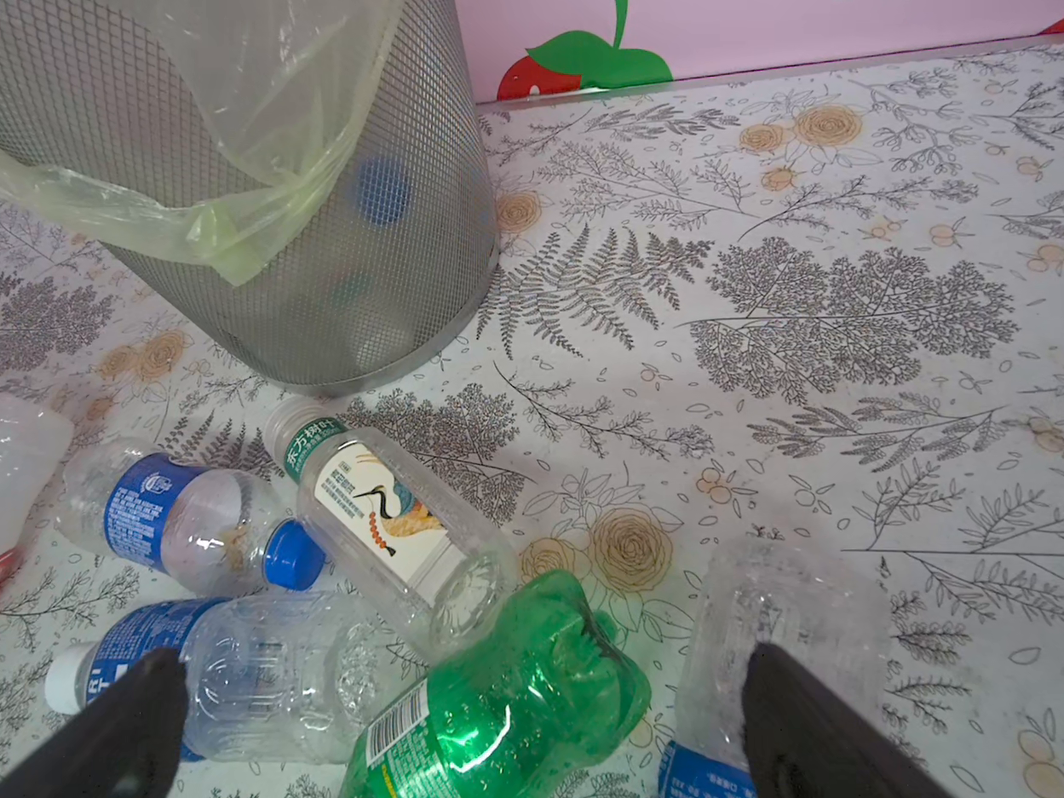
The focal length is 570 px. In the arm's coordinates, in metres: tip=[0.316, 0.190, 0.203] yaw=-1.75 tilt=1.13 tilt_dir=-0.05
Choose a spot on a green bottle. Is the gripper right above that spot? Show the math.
Green bottle: at (498, 732)
Spot straight below the gripper: (561, 749)
Gap right in the picture ~ -0.021 m
Gap up in the picture ~ 0.005 m
Picture right, in the arm's axes = (cos(yaw), sin(yaw)) = (cos(-1.75), sin(-1.75)) = (-0.178, -0.984)
Picture up, in the arm's axes = (-sin(yaw), cos(yaw)) = (0.984, -0.178)
Move = gap right * picture right + gap up * picture up = -0.021 * (-0.178, -0.984) + 0.005 * (0.984, -0.178) = (0.009, 0.020) m
Goal = tip + move = (0.316, 0.190) + (0.009, 0.020) = (0.325, 0.210) m
Distance to move = sqrt(0.009**2 + 0.020**2) = 0.022 m
Lined up (within 0.02 m)? 0.022 >= 0.02, so no
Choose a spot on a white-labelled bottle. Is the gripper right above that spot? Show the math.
White-labelled bottle: at (382, 519)
Spot straight below the gripper: (561, 749)
Gap right in the picture ~ -0.069 m
Gap up in the picture ~ 0.081 m
Picture right, in the arm's axes = (cos(yaw), sin(yaw)) = (cos(-1.75), sin(-1.75)) = (-0.178, -0.984)
Picture up, in the arm's axes = (-sin(yaw), cos(yaw)) = (0.984, -0.178)
Move = gap right * picture right + gap up * picture up = -0.069 * (-0.178, -0.984) + 0.081 * (0.984, -0.178) = (0.092, 0.053) m
Goal = tip + move = (0.316, 0.190) + (0.092, 0.053) = (0.408, 0.243) m
Distance to move = sqrt(0.092**2 + 0.053**2) = 0.106 m
Lined up (within 0.02 m)? 0.106 >= 0.02, so no
